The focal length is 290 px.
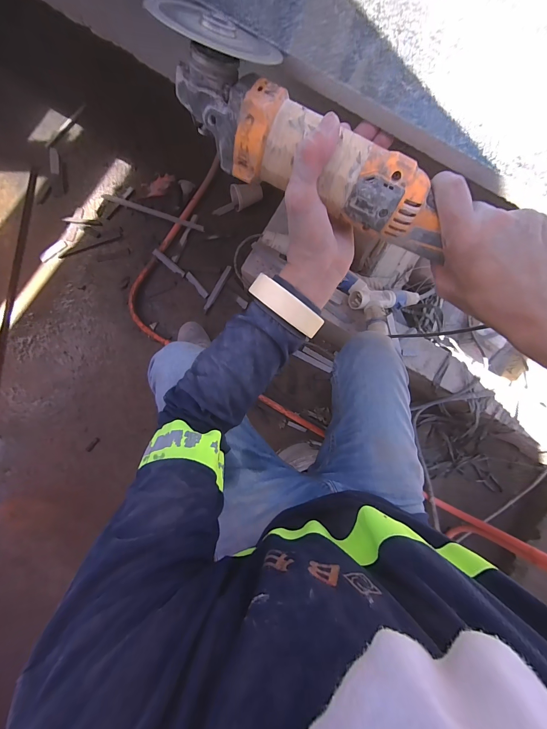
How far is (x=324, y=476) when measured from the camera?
19.71 inches

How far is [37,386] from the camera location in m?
0.93

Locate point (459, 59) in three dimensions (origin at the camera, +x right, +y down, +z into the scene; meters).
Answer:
(0.163, -0.268, 0.255)

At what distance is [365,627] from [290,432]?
805 millimetres

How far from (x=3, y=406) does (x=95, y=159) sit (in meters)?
0.89

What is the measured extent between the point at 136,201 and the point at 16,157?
475 millimetres

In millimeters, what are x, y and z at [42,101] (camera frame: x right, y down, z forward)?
(-803, -915, 1004)

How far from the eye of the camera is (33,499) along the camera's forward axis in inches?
37.08

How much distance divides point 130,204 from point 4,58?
54.1cm

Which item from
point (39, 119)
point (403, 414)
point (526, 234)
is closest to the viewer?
point (526, 234)

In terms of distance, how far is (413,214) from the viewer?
26.0cm

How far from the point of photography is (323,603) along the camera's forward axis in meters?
0.19

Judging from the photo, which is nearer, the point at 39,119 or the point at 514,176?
the point at 514,176

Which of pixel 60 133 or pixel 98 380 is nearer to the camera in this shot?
pixel 98 380

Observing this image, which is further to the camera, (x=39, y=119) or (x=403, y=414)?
(x=39, y=119)

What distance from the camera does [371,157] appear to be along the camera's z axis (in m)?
0.24

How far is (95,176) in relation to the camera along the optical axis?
1012mm

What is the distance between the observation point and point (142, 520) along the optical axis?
0.23 m

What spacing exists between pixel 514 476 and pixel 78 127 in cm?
196.1

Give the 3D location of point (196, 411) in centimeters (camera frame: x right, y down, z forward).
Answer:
(-8.6, 5.2, 32.3)

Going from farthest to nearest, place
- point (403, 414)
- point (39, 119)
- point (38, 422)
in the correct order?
point (39, 119) → point (38, 422) → point (403, 414)

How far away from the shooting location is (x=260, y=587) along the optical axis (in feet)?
0.66

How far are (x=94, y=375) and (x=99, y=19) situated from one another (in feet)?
2.71
